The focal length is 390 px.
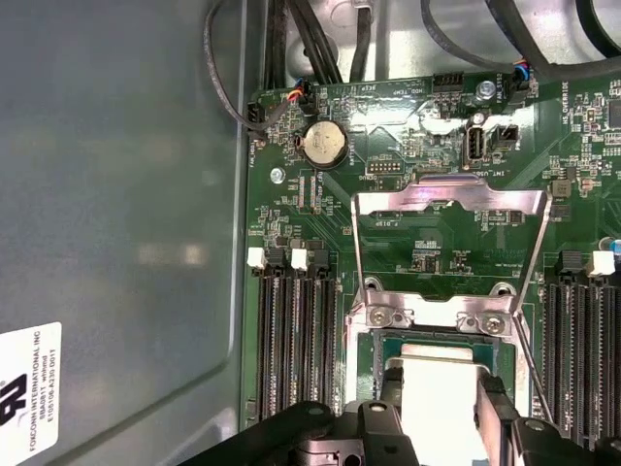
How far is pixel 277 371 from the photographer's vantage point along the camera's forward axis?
182mm

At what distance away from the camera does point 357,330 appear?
0.17 m

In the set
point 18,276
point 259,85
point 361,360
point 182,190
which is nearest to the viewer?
point 18,276

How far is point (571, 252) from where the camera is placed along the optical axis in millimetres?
139

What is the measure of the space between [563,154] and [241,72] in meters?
0.15

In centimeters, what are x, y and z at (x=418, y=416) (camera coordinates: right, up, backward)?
(4.4, -7.0, -15.3)

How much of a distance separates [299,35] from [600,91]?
13.9cm

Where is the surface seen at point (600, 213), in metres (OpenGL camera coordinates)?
(0.116, 0.011, -0.152)

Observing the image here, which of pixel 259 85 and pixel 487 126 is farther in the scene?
pixel 259 85

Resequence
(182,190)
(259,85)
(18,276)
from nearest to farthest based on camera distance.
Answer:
(18,276), (182,190), (259,85)

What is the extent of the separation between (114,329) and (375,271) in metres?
0.11

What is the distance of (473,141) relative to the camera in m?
0.15

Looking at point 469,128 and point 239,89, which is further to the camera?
point 239,89

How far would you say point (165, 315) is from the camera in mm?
136

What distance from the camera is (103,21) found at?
0.11 meters

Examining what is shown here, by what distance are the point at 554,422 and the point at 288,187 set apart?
150mm

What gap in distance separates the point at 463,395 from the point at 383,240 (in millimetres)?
71

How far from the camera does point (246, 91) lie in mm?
188

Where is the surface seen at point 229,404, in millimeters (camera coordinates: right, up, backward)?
(-37, -78, -181)

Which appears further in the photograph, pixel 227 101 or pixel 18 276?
pixel 227 101

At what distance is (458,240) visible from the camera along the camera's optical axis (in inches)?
6.51

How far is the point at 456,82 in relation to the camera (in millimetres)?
165

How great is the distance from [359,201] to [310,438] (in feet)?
0.24
